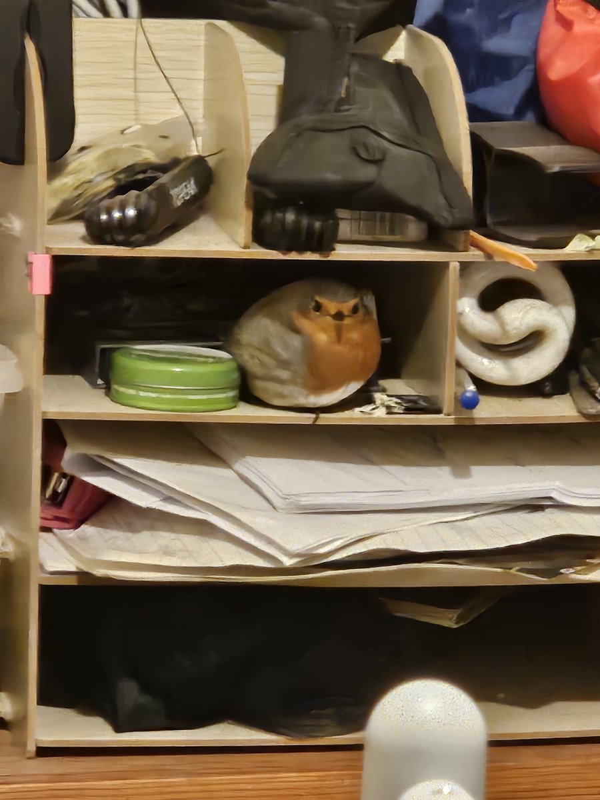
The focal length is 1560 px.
Query: Find the distance between point (239, 505) and the camera.
Result: 91.2 centimeters
Query: Is the black plastic object seen at (151, 207) more distant from the camera than 70 centimeters? True or false?
Result: true
Query: From where this photo was taken, how far away is the white plastic object seen at (513, 324)?
Result: 90.4 centimeters
